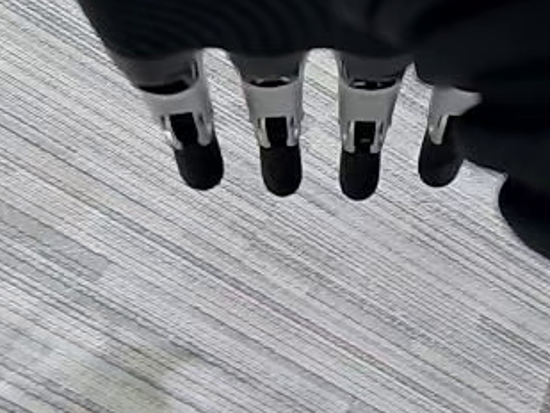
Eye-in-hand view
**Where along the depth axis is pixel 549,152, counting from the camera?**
It's 5 cm away.

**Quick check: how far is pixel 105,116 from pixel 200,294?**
25 cm

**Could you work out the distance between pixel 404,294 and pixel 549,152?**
I'd say 67 cm.

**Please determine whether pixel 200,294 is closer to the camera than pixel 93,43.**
yes

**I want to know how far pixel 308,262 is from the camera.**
69 cm or so.

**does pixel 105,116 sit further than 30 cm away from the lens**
yes

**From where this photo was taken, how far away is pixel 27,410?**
Maybe 57 cm.

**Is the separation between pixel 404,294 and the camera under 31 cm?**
no

